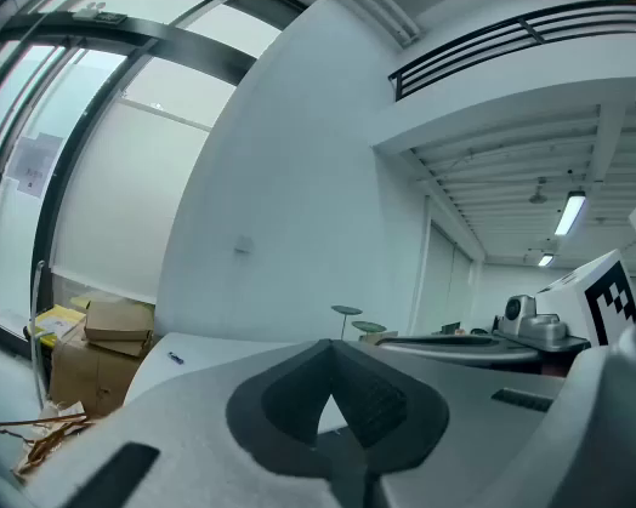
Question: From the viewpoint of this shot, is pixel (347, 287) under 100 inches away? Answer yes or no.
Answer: yes

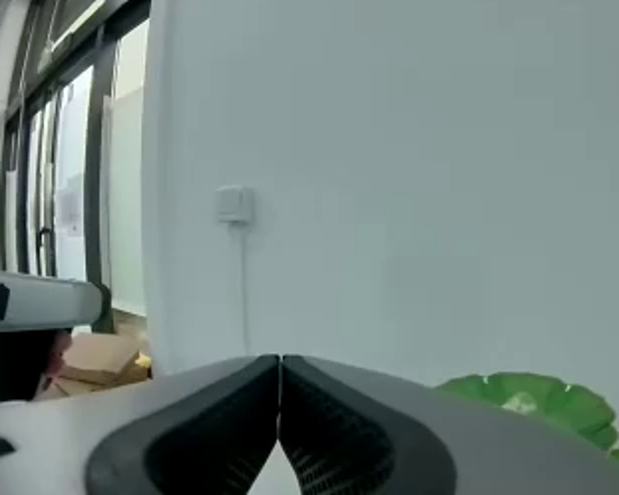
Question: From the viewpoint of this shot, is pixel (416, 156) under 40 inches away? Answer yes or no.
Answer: yes

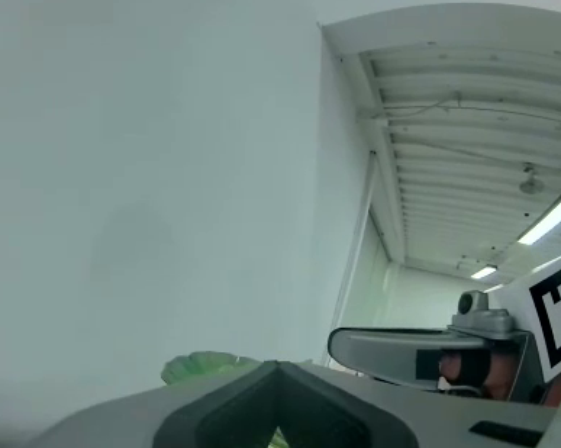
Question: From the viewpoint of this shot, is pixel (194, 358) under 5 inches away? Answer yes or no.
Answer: no

